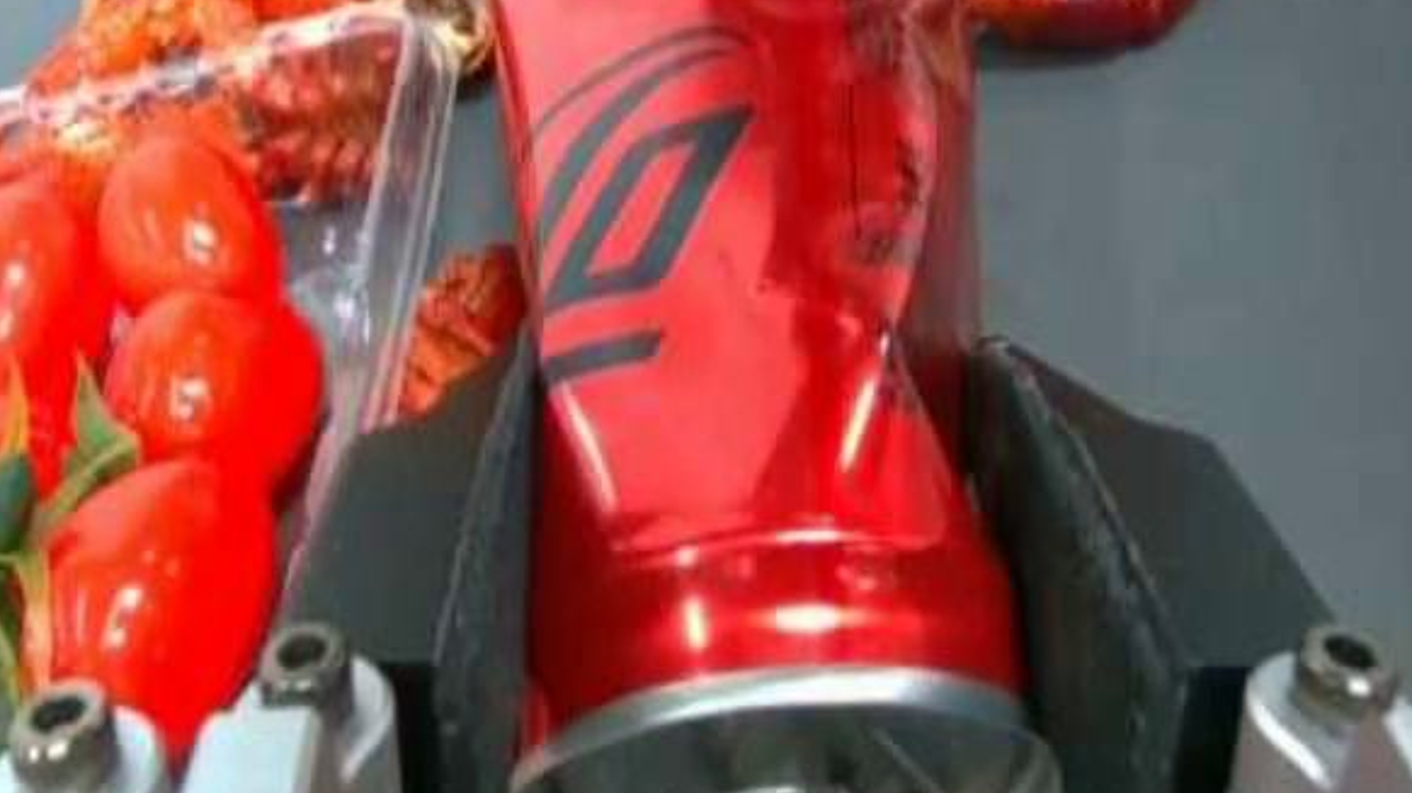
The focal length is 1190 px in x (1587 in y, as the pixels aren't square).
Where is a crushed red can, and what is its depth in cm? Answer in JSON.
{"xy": [777, 743], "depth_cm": 11.4}
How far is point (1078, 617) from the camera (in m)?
0.102
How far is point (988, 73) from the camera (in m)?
0.214
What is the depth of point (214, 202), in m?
0.202
